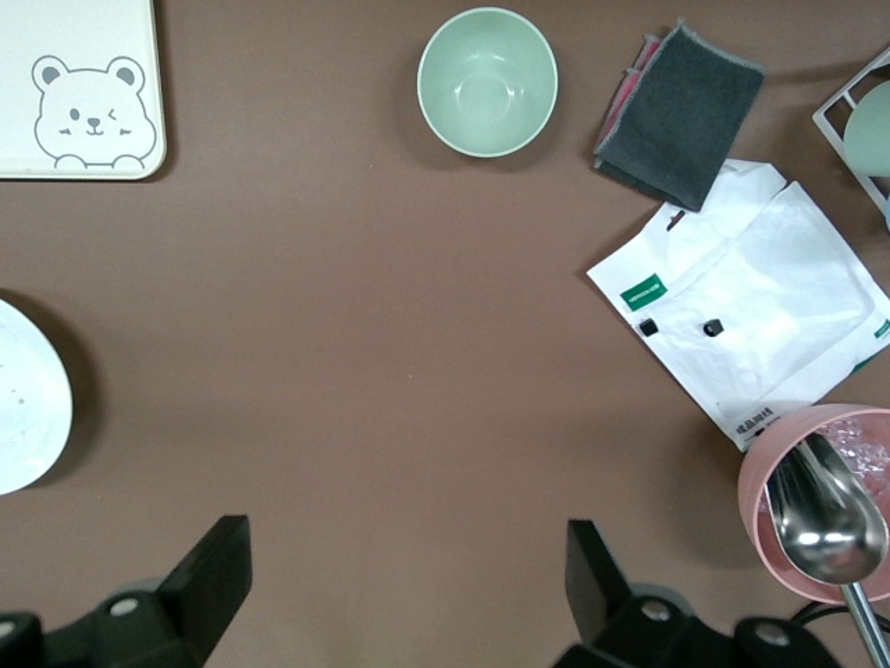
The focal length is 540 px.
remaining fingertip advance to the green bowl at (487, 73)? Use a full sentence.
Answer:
Along the gripper's pointing direction, the green bowl at (487, 73) lies ahead of the fingertips by 35.9 cm.
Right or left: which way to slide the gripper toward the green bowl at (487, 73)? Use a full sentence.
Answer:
Relative to the end effector, the green bowl at (487, 73) falls on the right.
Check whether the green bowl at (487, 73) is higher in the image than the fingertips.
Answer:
Yes.
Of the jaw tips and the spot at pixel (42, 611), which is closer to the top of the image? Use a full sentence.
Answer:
The jaw tips are nearer the top of the image than the spot at pixel (42, 611).
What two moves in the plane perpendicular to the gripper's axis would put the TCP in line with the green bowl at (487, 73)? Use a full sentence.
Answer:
To line the gripper up with the green bowl at (487, 73) in its own frame, it should move 5.0 cm right and 26.1 cm up.
